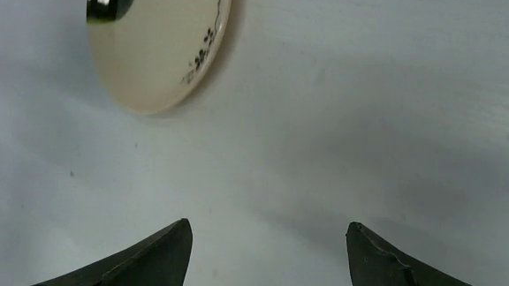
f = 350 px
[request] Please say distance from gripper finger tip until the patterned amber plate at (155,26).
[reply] 0.200 m.
